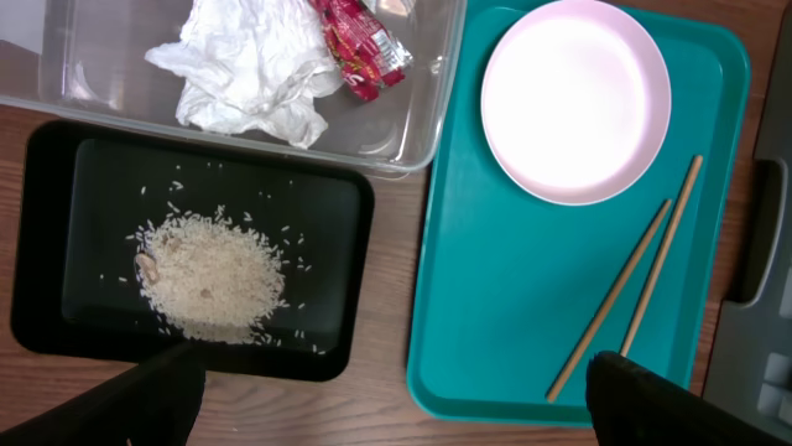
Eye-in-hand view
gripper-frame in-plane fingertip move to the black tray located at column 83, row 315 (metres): left by 0.285, then down by 0.160
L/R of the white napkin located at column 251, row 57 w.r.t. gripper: left
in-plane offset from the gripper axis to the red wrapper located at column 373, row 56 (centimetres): left by 2.1, then up by 5.0
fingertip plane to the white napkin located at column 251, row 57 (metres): 0.286
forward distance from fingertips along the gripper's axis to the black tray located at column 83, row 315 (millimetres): 215
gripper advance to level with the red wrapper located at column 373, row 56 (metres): 0.298
